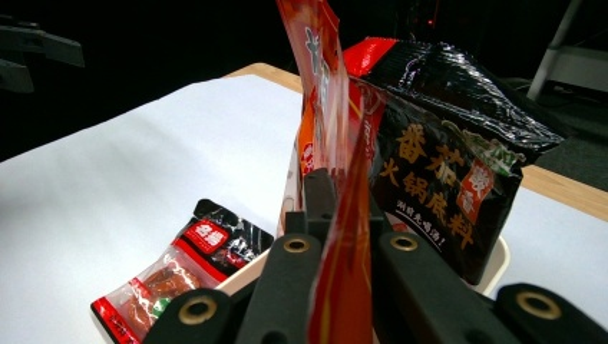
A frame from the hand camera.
closer to camera: the point at (185, 271) or the point at (539, 116)?
point at (539, 116)
Is the point at (466, 308) or the point at (418, 184) the nearer one?
point at (466, 308)
Please give distance of the point at (466, 308) from the point at (418, 184). Use centimeters. No need to be exact. Digits only.
15
Quick one: depth of the point at (588, 267)? Use centimeters. No need to be exact. Digits only.
29
If I'm looking through this camera, how far away is the point at (537, 136)? Use centimeters. No need to be exact. Digits only.
11
Give me the depth of the point at (396, 139). Use centimeters. No need to be exact. Digits only.
20
Using depth, how far is the point at (539, 116) from the point at (537, 136)? Use centimeters. No need to be exact. Digits only.
1
Give me the direct distance from the point at (185, 271) to the point at (396, 139). Use centimeters. No need to be exact. Digits only.
23
